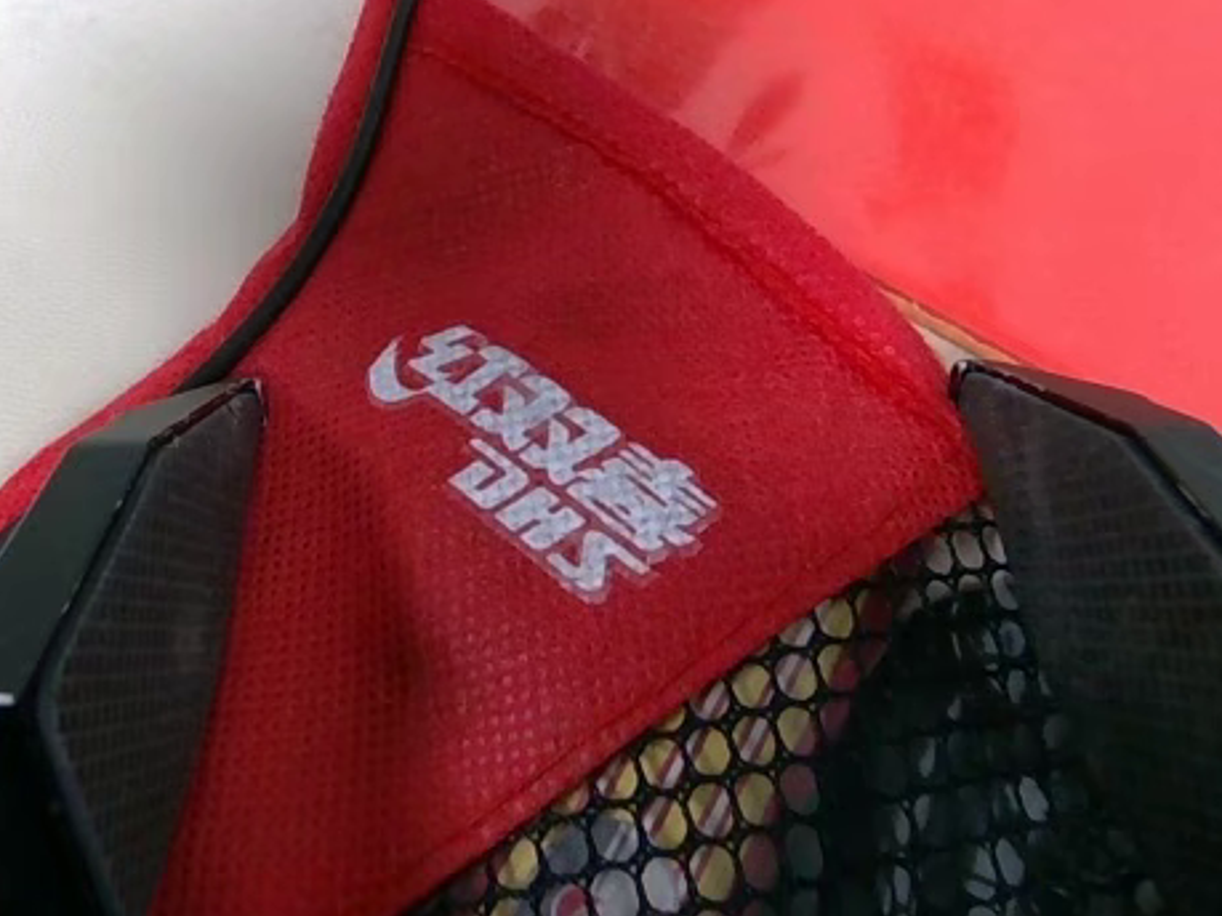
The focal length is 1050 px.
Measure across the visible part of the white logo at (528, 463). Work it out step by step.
Real size ≈ 3.4 cm
Edge pixels: (374, 363), (666, 553)
Size in the image = √((666 - 374)² + (553 - 363)²) = 348 px
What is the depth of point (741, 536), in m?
0.091
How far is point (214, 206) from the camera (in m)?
0.129
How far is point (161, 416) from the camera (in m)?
0.085
